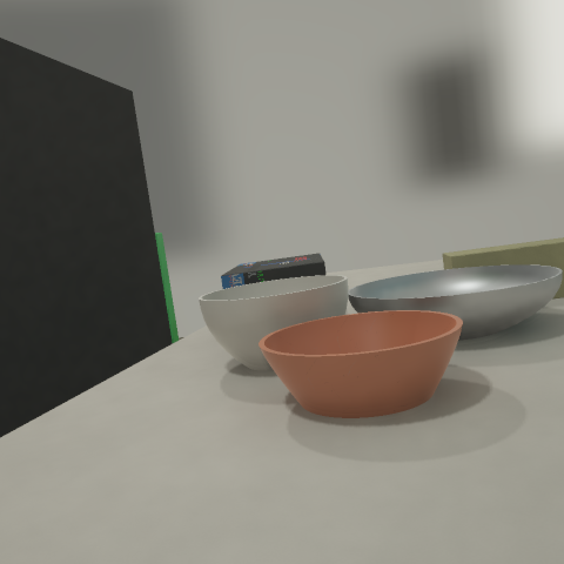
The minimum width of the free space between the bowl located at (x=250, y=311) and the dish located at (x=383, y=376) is 0.9 cm.
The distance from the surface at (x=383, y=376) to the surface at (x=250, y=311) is 14.6 cm.
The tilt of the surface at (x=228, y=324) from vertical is 14°.
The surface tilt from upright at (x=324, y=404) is 30°.
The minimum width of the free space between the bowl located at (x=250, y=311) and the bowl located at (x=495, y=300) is 0.7 cm.
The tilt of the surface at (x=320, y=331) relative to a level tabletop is 67°.
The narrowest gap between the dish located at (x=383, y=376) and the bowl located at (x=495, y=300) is 3.1 cm.
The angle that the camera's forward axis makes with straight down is 85°.
